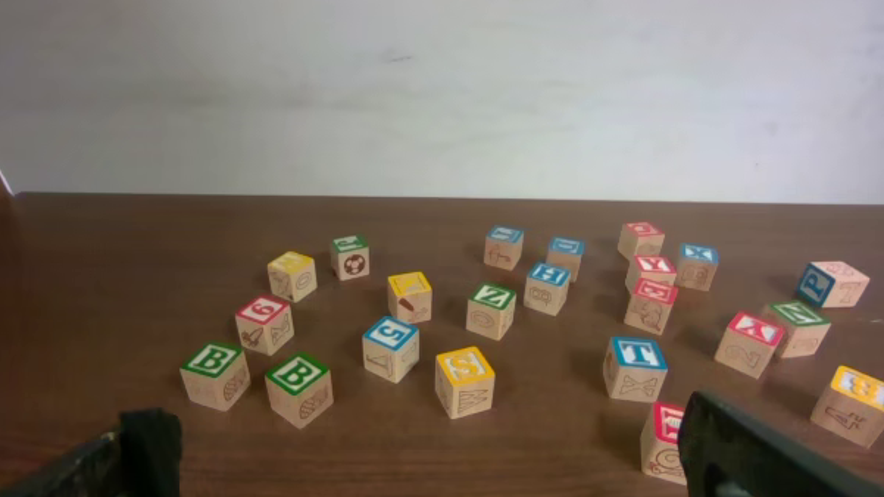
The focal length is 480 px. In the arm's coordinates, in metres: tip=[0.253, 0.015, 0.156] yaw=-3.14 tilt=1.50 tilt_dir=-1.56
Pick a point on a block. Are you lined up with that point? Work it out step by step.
Block: at (465, 377)
Going straight down, the gripper lands: below the picture
Gap right in the picture: about 0.032 m
Gap up in the picture: about 0.160 m
Picture right, in the arm's axes = (cos(yaw), sin(yaw)) = (cos(-3.14), sin(-3.14)) = (-1.000, -0.002)
Picture up, in the arm's axes = (-sin(yaw), cos(yaw)) = (0.002, -1.000)
Move = gap right * picture right + gap up * picture up = 0.032 * (-1.000, -0.002) + 0.160 * (0.002, -1.000) = (-0.032, -0.160) m
New position = tip + move = (0.253, 0.015) + (-0.032, -0.160) = (0.221, -0.145) m
Length of the move = sqrt((-0.032)^2 + (-0.160)^2) = 0.163 m
Lined up (within 0.02 m)? 0.163 >= 0.02, so no
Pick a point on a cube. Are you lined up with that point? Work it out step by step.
Cube: at (299, 380)
Going straight down, the gripper lands: below the picture
Gap right in the picture: about -0.072 m
Gap up in the picture: about 0.156 m
Picture right, in the arm's axes = (cos(yaw), sin(yaw)) = (cos(-3.14), sin(-3.14)) = (-1.000, -0.002)
Picture up, in the arm's axes = (-sin(yaw), cos(yaw)) = (0.002, -1.000)
Move = gap right * picture right + gap up * picture up = -0.072 * (-1.000, -0.002) + 0.156 * (0.002, -1.000) = (0.072, -0.156) m
New position = tip + move = (0.253, 0.015) + (0.072, -0.156) = (0.325, -0.141) m
Length of the move = sqrt(0.072^2 + (-0.156)^2) = 0.172 m
Lined up (within 0.02 m)? 0.172 >= 0.02, so no
